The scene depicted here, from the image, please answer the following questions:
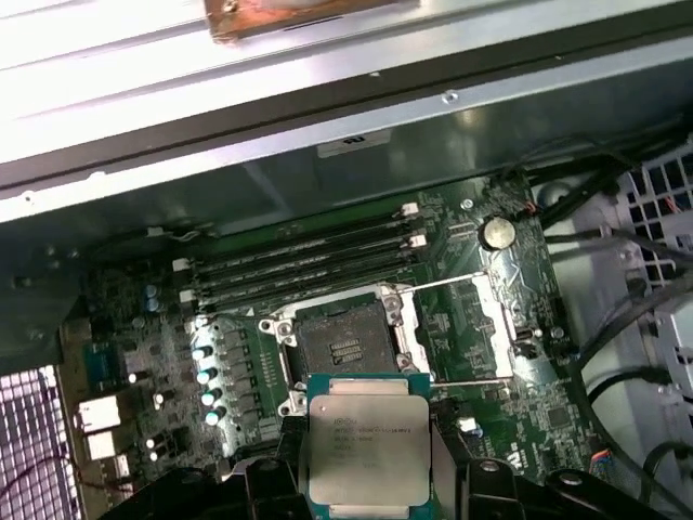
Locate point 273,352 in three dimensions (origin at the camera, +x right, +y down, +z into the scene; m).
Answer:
(-0.046, 0.057, 0.277)

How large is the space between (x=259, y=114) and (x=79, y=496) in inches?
9.51

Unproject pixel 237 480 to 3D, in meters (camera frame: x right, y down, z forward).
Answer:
(-0.027, 0.054, 0.107)

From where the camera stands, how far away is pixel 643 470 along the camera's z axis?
0.253 metres

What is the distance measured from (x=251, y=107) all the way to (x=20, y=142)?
274 mm

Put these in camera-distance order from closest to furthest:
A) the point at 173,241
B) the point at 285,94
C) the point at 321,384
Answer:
the point at 285,94 < the point at 321,384 < the point at 173,241

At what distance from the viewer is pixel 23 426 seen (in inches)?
11.04

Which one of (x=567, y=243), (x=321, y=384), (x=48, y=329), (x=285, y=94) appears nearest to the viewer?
(x=285, y=94)

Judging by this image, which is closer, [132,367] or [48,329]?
[48,329]

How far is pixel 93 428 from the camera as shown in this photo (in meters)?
0.247

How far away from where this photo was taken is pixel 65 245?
215 millimetres

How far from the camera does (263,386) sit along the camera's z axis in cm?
27.6

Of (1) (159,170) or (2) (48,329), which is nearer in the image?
(1) (159,170)

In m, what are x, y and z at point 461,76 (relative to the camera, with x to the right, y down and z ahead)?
(0.037, -0.059, 0.134)

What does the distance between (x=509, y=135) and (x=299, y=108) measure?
11.1 centimetres

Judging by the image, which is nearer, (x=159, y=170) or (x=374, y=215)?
(x=159, y=170)

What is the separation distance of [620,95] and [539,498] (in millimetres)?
157

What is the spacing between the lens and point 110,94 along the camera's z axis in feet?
1.019

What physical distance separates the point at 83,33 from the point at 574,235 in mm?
382

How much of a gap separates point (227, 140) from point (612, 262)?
27.2cm

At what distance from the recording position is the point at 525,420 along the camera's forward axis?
0.271 meters

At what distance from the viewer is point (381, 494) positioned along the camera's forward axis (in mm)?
149

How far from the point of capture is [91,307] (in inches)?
10.86
